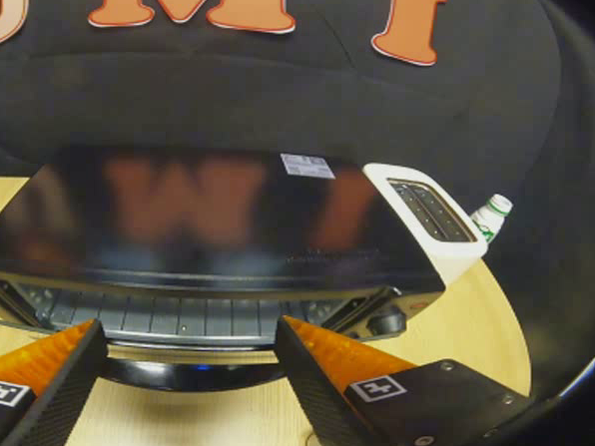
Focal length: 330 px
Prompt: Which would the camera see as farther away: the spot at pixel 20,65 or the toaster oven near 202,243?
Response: The spot at pixel 20,65

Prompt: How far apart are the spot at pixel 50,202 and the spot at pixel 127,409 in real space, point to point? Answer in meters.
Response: 0.249 meters

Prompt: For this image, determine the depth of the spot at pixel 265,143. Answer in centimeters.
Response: 61.9 centimeters

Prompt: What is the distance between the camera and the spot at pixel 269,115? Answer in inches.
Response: 22.6 inches

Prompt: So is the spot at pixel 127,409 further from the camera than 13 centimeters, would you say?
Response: Yes

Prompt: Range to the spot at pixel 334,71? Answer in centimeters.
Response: 53.0 centimeters

